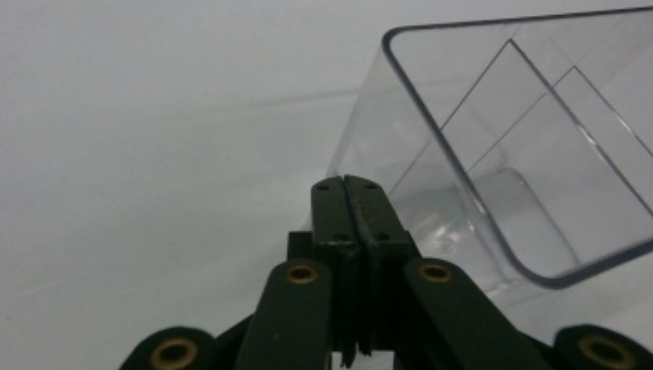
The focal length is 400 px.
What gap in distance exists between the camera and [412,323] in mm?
68

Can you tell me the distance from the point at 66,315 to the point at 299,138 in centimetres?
11.9

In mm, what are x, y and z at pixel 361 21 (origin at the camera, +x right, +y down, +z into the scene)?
(22, -106, 255)

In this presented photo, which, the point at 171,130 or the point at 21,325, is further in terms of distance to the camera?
the point at 171,130

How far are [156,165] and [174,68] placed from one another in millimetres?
59

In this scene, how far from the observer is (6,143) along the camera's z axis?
157 mm

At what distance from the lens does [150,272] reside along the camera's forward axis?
0.476 feet

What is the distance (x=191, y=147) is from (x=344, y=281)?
12.4cm

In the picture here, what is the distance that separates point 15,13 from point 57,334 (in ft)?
0.549

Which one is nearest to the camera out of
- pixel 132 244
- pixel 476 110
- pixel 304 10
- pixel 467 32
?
pixel 467 32

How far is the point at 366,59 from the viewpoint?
0.237m

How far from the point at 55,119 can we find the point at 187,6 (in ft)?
0.336

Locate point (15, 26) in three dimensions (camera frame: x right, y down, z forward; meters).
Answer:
(-0.156, -0.079, 0.189)

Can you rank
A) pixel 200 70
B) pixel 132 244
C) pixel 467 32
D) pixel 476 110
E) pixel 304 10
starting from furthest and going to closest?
pixel 304 10 > pixel 200 70 > pixel 476 110 > pixel 132 244 > pixel 467 32

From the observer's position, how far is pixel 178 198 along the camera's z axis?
0.163 meters

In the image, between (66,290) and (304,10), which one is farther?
(304,10)

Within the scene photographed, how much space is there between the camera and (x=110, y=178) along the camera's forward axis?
0.524 ft

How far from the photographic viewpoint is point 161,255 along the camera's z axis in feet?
0.490

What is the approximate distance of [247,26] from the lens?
8.94 inches

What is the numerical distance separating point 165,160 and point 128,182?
0.018 metres

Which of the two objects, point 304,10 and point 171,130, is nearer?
point 171,130

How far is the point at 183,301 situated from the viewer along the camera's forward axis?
0.469ft

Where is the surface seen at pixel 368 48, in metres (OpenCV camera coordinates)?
(0.026, -0.084, 0.243)
